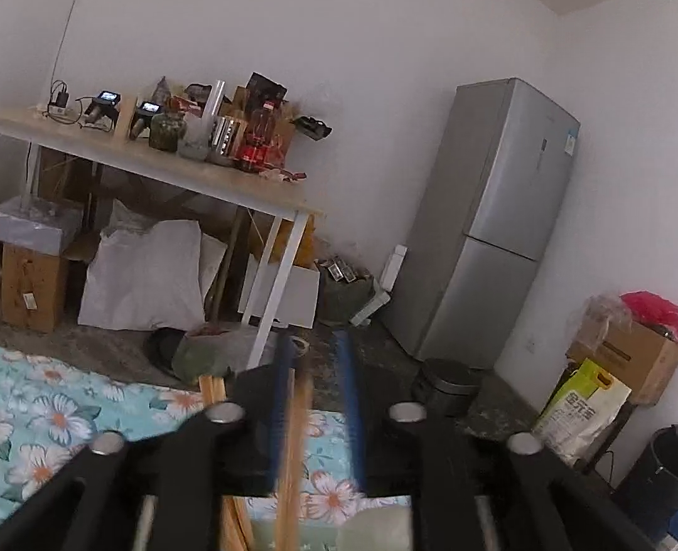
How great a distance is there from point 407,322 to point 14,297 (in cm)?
193.8

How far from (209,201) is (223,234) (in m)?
0.311

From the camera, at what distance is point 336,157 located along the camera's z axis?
85.88 inches

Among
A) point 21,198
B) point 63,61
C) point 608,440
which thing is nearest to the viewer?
point 21,198

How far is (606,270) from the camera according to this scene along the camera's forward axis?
5.546 ft

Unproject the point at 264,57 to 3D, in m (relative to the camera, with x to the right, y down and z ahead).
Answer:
(-0.411, -1.232, 1.909)

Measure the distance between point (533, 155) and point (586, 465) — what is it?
1.612 meters

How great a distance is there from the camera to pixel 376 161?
88.51 inches

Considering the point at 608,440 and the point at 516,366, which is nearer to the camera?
the point at 608,440

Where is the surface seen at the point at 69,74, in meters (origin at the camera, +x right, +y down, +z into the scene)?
(-1.617, -1.183, 1.665)

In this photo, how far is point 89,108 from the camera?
1.159 meters

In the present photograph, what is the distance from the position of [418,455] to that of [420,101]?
8.039 feet

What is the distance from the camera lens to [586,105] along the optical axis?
1939 mm

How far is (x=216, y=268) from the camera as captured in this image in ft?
5.031

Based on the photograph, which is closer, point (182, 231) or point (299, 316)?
point (182, 231)

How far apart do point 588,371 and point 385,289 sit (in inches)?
51.07

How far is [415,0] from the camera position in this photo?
1983mm

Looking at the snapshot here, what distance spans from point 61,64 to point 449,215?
2.518 m

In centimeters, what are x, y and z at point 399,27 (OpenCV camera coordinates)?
(40.0, -152.2, 202.0)

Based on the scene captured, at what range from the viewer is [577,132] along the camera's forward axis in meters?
1.857

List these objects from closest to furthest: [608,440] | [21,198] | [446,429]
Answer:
[446,429] < [21,198] < [608,440]

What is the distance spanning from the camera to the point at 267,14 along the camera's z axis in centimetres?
183.1

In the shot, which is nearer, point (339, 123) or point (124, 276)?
point (124, 276)
